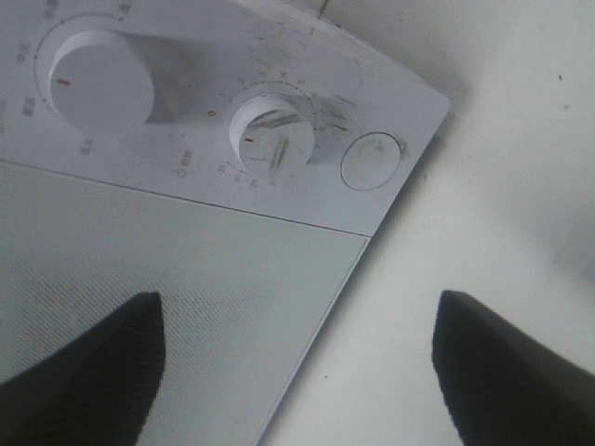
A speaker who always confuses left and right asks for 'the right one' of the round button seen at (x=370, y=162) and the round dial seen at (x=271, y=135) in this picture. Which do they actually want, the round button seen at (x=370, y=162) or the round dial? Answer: the round dial
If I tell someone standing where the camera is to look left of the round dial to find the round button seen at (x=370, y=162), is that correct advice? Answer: no
